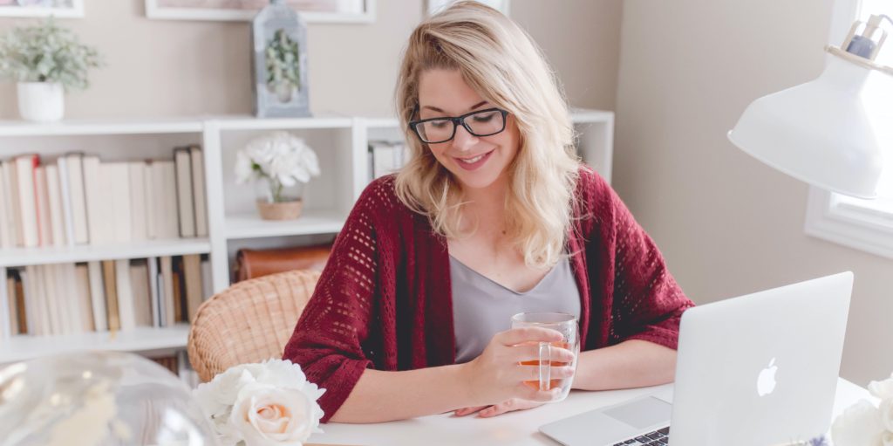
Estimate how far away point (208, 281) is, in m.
2.59
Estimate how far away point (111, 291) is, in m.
2.50
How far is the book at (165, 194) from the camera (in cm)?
248.8
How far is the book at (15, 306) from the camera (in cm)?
243.0
